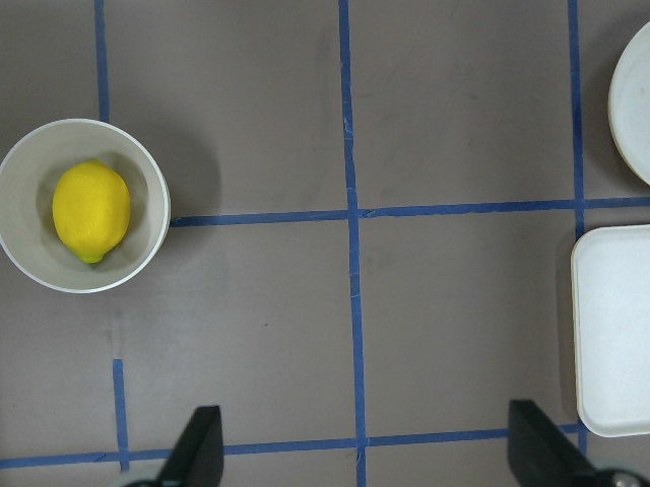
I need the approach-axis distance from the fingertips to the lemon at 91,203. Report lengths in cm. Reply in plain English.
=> To be level with the lemon at 91,203, the gripper must still advance 26.4 cm.
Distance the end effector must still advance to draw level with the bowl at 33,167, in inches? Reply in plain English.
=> The approach-axis offset between the TCP and the bowl at 33,167 is 10.9 in.
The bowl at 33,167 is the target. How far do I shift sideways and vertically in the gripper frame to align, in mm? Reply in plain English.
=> The sideways and vertical offset from the gripper's axis to the bowl at 33,167 is 279 mm left and 96 mm up.
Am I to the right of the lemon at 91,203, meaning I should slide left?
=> yes
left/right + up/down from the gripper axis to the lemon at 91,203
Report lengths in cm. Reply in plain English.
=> The alignment correction needed for the lemon at 91,203 in the end effector's frame is 22.0 cm left and 6.4 cm up.
